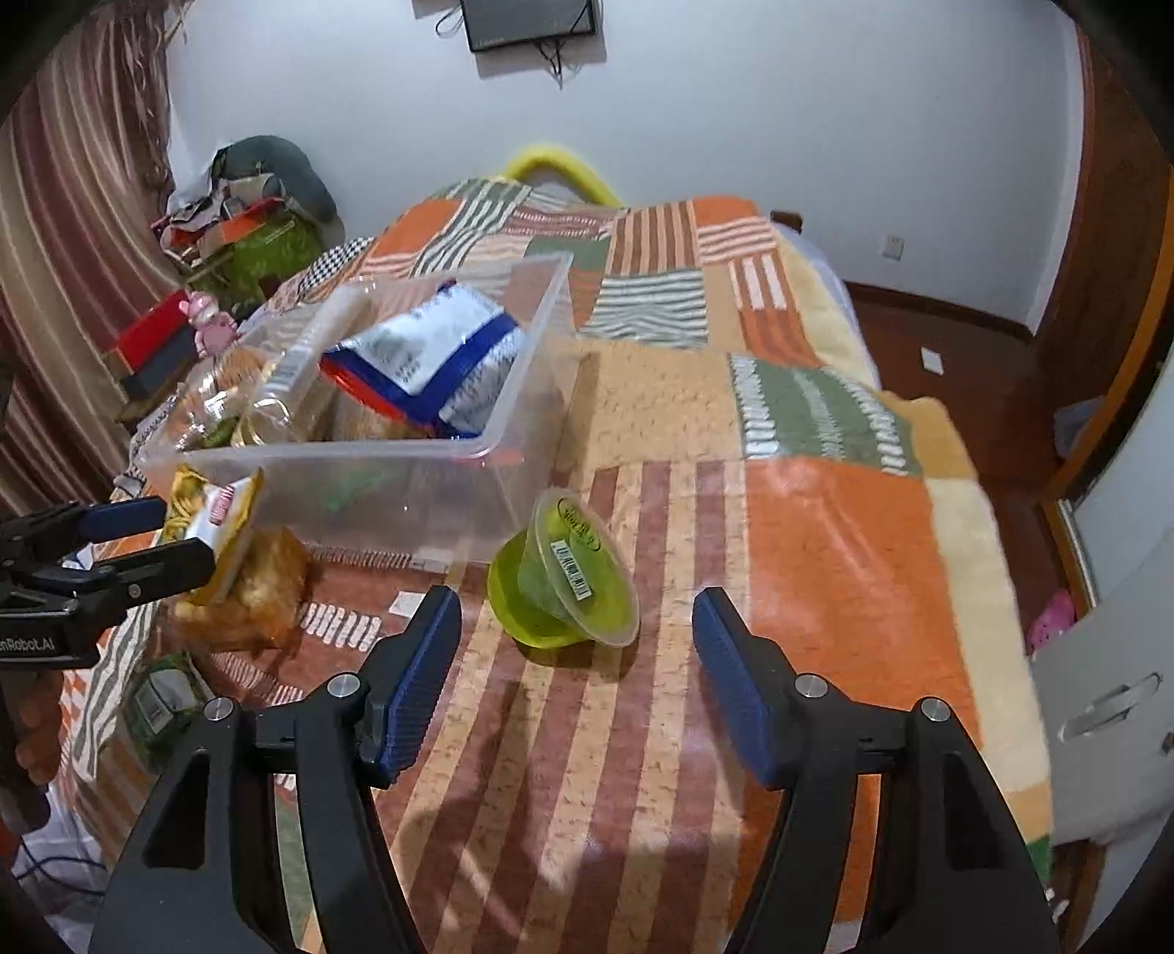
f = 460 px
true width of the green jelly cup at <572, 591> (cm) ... 4.7
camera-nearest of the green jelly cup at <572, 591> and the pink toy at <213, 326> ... green jelly cup
